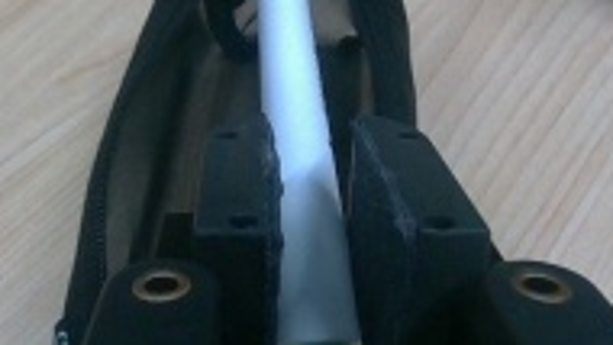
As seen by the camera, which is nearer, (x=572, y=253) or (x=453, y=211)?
(x=453, y=211)

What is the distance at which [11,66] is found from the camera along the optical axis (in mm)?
257

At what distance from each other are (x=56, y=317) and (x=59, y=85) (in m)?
0.091

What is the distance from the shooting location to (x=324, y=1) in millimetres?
251

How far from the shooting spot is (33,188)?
8.97 inches

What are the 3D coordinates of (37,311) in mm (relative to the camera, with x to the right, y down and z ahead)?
(-81, 42, 205)

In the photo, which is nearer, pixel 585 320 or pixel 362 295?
pixel 585 320

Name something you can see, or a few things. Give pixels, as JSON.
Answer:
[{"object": "white pen", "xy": [301, 140]}]

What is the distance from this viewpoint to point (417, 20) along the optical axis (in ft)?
0.888

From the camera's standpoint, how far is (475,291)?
0.255 ft

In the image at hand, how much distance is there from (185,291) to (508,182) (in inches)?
7.02

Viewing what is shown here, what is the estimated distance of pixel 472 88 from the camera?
253mm

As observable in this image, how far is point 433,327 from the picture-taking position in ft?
0.268

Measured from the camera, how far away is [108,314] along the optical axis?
68 millimetres

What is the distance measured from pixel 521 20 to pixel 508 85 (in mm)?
33

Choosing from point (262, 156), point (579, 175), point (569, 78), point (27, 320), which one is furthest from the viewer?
point (569, 78)

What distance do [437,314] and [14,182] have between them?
18.7 cm

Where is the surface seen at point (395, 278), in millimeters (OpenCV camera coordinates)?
(10, 12, 82)
